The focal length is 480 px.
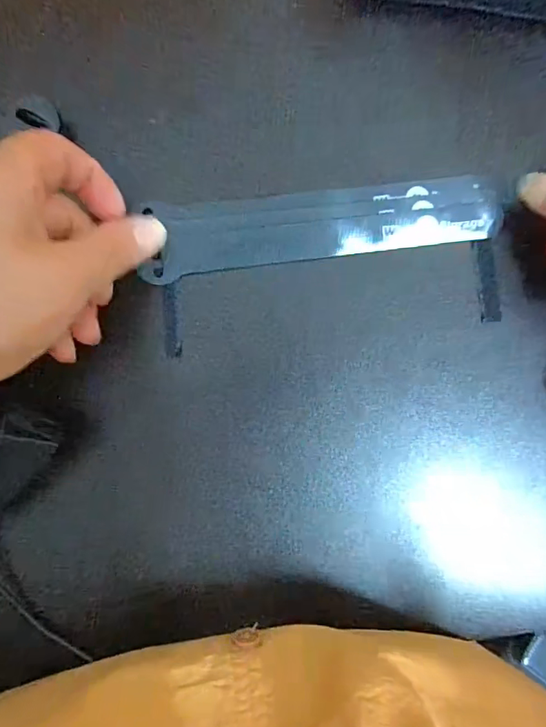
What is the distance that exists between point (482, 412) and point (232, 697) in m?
0.20

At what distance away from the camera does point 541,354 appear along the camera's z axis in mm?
271

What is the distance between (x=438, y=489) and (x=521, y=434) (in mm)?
59

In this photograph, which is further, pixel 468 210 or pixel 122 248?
pixel 468 210

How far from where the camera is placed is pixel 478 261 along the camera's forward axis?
0.27 meters

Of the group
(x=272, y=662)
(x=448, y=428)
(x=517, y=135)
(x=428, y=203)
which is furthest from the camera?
(x=517, y=135)

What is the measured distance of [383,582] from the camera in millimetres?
293

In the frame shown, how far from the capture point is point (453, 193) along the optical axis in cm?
26.8

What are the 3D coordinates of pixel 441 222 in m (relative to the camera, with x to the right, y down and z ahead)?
(0.093, -0.078, 0.264)

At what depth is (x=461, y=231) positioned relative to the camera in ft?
0.87

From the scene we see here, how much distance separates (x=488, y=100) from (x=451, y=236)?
24.4 centimetres

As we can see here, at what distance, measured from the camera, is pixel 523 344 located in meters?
0.27

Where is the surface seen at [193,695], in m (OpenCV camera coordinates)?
(-0.035, 0.144, 0.207)

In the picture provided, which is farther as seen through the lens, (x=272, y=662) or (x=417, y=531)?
(x=417, y=531)

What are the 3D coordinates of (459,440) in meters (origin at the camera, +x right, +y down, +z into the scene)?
(0.115, 0.047, 0.293)

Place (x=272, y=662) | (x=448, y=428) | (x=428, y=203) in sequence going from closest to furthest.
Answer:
1. (x=272, y=662)
2. (x=428, y=203)
3. (x=448, y=428)

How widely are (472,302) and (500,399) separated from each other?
6.1 cm

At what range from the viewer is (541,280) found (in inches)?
10.44

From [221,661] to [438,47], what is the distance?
19.29 inches

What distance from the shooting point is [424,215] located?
26.5 centimetres

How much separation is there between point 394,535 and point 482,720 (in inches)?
3.95

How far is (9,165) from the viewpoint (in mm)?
184

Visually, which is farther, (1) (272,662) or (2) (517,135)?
(2) (517,135)
